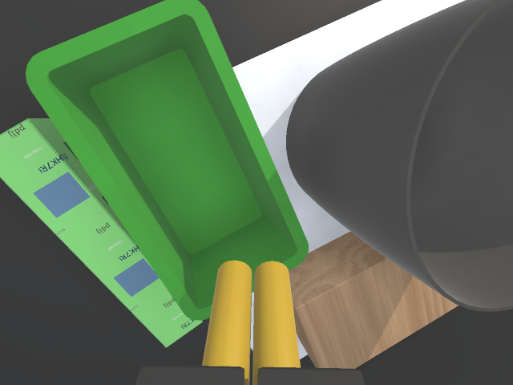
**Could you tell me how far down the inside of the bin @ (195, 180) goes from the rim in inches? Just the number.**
3

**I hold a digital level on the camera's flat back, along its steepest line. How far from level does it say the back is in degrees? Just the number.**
22

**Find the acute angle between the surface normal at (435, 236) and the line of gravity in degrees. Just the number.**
87

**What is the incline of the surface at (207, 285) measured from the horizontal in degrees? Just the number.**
90

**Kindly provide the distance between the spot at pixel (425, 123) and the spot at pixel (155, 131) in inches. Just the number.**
9

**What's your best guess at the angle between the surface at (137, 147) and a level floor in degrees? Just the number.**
0

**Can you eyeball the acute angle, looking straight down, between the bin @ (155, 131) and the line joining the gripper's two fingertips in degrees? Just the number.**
64

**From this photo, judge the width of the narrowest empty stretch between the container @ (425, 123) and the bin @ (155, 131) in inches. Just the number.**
1

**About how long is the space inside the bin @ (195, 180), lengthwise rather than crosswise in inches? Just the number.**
5

